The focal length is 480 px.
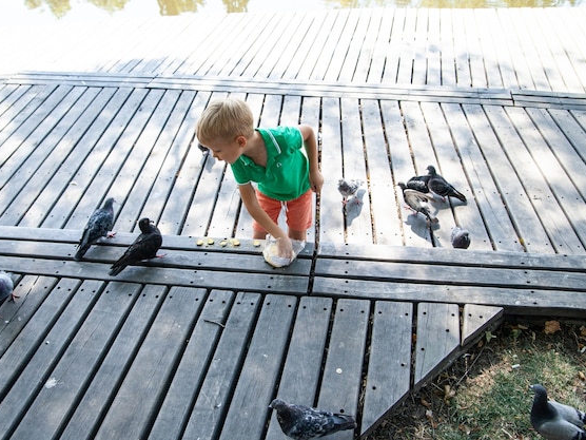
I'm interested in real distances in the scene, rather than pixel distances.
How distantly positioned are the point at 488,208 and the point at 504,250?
563mm

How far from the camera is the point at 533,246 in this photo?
364 cm

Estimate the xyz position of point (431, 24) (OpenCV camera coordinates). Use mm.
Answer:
(2269, -3195, 7850)

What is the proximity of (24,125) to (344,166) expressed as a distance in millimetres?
3795

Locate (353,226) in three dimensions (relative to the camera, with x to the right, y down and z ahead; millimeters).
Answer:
(501, 53, 3956)

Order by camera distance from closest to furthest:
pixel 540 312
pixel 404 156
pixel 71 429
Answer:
pixel 71 429 → pixel 540 312 → pixel 404 156

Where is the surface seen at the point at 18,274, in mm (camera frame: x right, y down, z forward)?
(-2062, 412, 3527)

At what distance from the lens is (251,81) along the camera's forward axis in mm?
6134

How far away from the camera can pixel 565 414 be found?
2.47m

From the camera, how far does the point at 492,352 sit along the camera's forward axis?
3082mm

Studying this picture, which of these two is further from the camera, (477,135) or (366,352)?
(477,135)

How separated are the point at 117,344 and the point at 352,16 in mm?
7270

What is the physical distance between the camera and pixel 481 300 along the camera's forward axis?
10.5ft

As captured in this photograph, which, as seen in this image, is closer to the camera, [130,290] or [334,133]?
[130,290]

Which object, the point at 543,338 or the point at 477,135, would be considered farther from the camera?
the point at 477,135

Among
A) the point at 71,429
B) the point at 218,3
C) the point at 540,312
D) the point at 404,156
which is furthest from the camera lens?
the point at 218,3

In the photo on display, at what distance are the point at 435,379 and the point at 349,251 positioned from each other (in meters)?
1.07

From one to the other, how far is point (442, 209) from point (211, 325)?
2.22 meters

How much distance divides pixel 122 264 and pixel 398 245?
6.80 feet

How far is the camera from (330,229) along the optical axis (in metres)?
3.94

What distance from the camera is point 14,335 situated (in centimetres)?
311

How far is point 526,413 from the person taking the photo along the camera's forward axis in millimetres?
2710

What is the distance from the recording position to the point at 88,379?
285 centimetres
